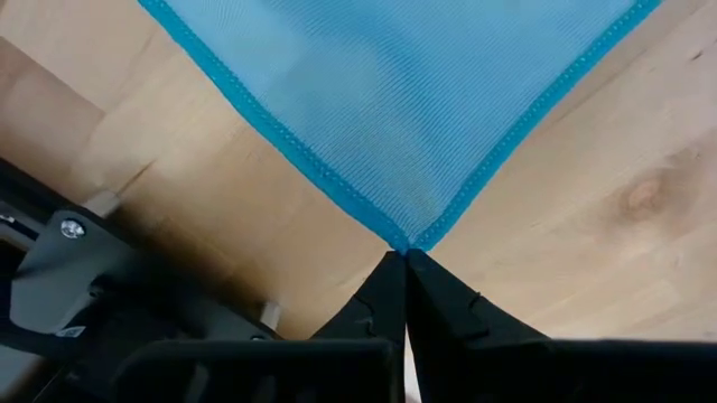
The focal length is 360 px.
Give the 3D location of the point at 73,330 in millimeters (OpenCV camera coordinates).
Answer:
(-133, 58, 166)

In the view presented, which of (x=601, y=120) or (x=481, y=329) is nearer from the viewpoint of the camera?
(x=481, y=329)

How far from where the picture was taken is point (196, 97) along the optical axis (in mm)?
151

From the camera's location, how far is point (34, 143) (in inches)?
6.53

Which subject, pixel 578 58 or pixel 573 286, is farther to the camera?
pixel 573 286

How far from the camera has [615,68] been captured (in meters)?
0.138

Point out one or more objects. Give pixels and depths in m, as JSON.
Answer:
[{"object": "blue towel", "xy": [392, 102], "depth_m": 0.136}]

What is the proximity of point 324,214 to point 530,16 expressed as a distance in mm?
117

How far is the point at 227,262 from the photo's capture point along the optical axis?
19.7cm

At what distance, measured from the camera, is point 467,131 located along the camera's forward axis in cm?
13.9

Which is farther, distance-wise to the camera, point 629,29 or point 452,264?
point 452,264

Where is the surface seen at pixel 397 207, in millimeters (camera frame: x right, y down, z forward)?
(14, 1, 146)

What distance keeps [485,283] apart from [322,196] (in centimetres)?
10.1

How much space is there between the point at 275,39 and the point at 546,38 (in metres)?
0.098

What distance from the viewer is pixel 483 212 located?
0.173 m

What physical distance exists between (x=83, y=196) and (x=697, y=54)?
274 millimetres

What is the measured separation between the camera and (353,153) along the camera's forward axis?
142mm

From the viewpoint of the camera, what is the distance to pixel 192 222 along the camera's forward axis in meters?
0.184
